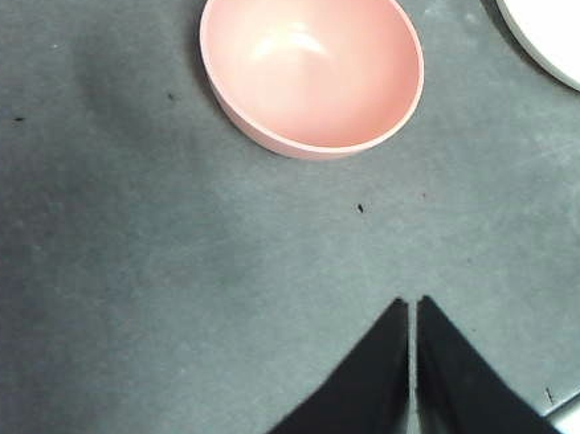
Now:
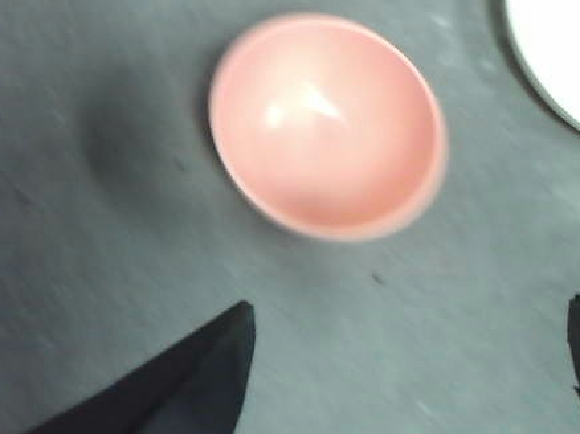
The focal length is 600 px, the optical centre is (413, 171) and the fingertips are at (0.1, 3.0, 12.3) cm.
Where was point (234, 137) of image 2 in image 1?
[223, 61]
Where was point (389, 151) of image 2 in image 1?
[374, 84]
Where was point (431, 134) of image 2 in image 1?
[415, 69]
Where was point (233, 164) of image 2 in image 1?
[222, 86]
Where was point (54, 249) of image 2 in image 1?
[49, 166]
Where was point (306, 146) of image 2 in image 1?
[293, 77]
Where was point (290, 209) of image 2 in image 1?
[278, 129]
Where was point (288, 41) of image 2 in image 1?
out of view
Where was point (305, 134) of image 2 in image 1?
[291, 66]
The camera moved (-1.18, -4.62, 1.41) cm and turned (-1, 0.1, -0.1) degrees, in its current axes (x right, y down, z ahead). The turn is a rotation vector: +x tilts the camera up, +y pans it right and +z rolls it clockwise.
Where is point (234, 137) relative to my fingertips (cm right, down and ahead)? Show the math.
Same point in image 1: (223, 61)
Lens distortion: small
Corrected for the turn = (223, 61) rotated by (1, -0.1, 0.1) degrees = (221, 50)
Shift in y = 50 - 137 = -87 px
Pixels from centre = 50 - 171 = -121 px
Depth = (focal length · move down - pixels from centre · move ahead) / shift = (600 · (-4.62) - (-121) · 1.41) / (-87) = (-2772 - (-170.61)) / (-87) = -2601.39 / (-87) = 29.9 cm
Right of the camera = (x - centre x) · depth / focal length = (234 - 413) · 29.9 / 600 = -8.9 cm
Down from the camera = (y - centre y) · depth / focal length = (137 - 171) · 29.9 / 600 = -1.7 cm
Offset = (right, down, depth) - fingertips = (-8.9, -1.7, 29.9) - (0.1, 3.0, 12.3) = (-9.0, -4.7, 17.6) cm
Between the fingers? no
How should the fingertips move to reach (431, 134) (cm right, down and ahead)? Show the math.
Same point in image 1: (415, 69)
Lens distortion: small
Corrected for the turn = (415, 69) rotated by (1, -0.1, 0.1) degrees = (414, 58)
Shift in y = 58 - 134 = -76 px
Pixels from centre = 58 - 171 = -113 px
Depth = (focal length · move down - pixels from centre · move ahead) / shift = (600 · (-4.62) - (-113) · 1.41) / (-76) = (-2772 - (-159.33)) / (-76) = -2612.67 / (-76) = 34.4 cm
Right of the camera = (x - centre x) · depth / focal length = (431 - 413) · 34.4 / 600 = 1.0 cm
Down from the camera = (y - centre y) · depth / focal length = (134 - 171) · 34.4 / 600 = -2.1 cm
Offset = (right, down, depth) - fingertips = (1.0, -2.1, 34.4) - (0.1, 3.0, 12.3) = (0.9, -5.1, 22.1) cm
Between the fingers? no
